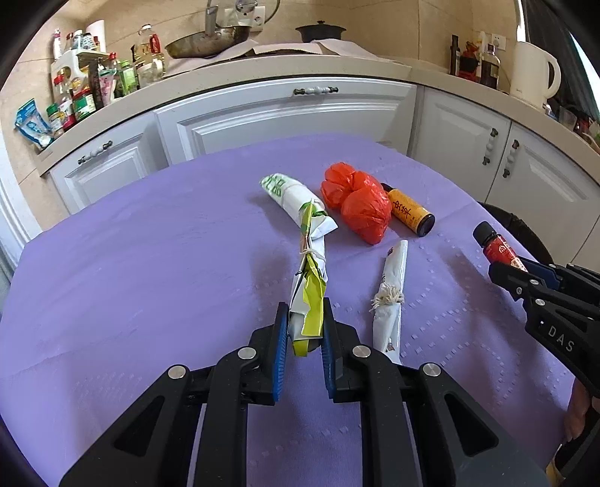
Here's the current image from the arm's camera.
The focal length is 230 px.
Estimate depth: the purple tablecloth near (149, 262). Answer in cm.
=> Looks like 17.9 cm.
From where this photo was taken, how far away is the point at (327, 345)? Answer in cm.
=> It's 8.5 cm away.
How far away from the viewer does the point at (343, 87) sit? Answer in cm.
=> Somewhere near 49.0 cm.
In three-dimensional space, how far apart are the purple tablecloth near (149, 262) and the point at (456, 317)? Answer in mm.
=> Roughly 257 mm.
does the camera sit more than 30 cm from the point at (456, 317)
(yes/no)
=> no
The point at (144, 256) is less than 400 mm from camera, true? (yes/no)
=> yes
